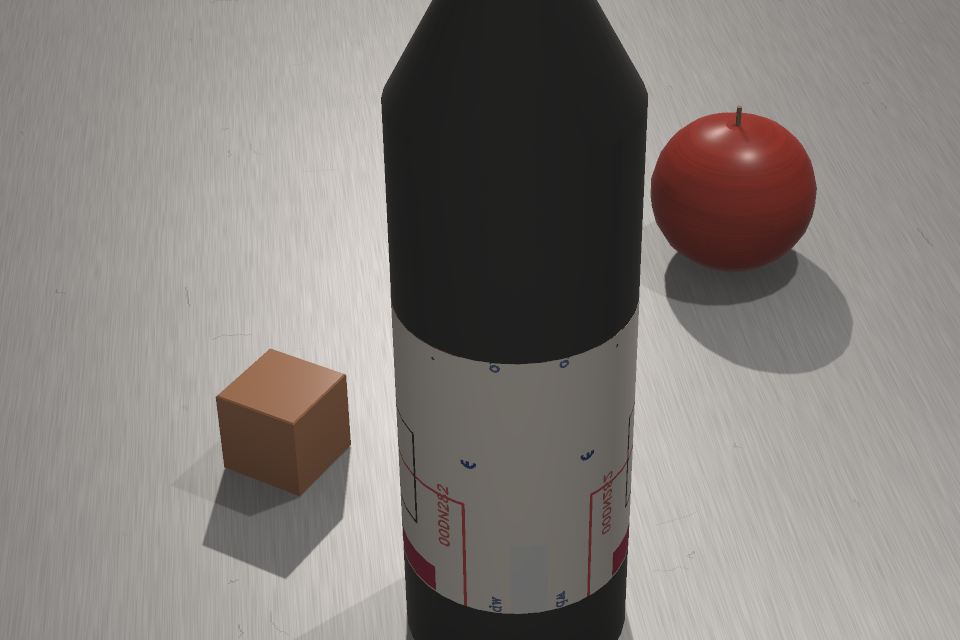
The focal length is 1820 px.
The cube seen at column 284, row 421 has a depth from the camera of 77 centimetres.
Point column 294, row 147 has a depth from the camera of 104 centimetres.
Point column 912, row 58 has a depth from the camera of 112 centimetres.
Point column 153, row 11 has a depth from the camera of 119 centimetres.
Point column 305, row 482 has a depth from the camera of 79 centimetres.
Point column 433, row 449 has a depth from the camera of 64 centimetres.
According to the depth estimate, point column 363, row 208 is 99 centimetres from the camera.
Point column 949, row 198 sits 99 centimetres from the camera.
